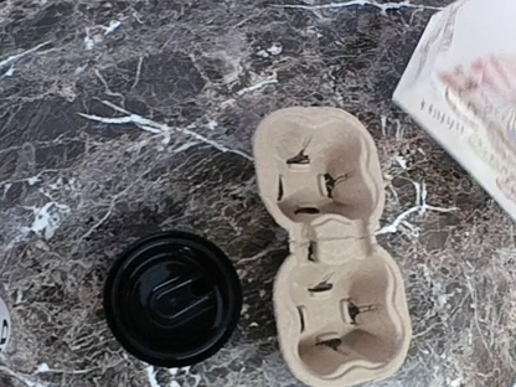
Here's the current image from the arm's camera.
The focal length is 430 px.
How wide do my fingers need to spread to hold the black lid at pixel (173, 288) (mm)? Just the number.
89
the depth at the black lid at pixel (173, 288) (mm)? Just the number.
281
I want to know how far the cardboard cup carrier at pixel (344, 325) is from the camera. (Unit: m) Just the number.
0.337
